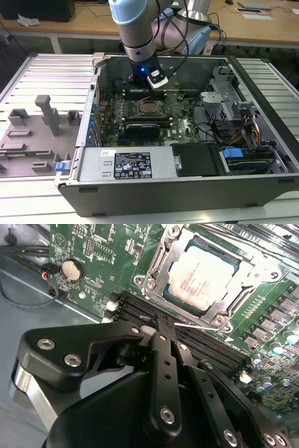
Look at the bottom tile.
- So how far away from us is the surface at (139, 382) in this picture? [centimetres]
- approx. 8.0 centimetres
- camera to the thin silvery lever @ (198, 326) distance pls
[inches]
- approx. 7.1 inches
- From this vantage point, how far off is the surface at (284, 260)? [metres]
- approx. 0.130 metres
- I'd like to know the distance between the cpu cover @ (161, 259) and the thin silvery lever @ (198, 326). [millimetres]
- approx. 72 millimetres
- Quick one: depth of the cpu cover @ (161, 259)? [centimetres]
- approx. 15.1 centimetres
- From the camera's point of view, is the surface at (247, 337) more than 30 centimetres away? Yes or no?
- no
